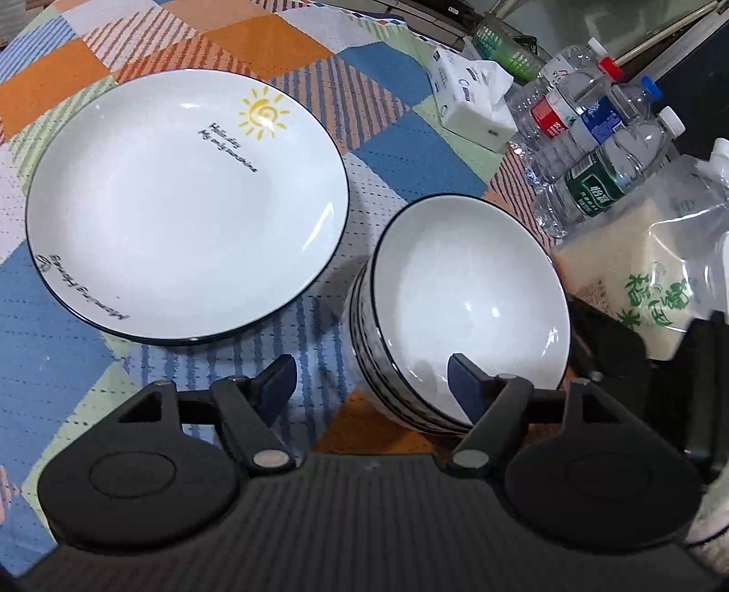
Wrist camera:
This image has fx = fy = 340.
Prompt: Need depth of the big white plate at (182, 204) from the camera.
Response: 18.6 centimeters.

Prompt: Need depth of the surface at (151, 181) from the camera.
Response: 18.1 centimeters.

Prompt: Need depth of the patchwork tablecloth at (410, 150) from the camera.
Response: 32.9 centimeters.

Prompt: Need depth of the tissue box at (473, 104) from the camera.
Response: 34.3 centimeters.

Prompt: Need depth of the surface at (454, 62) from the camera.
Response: 37.5 centimeters.

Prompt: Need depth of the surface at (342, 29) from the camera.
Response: 39.0 centimeters.

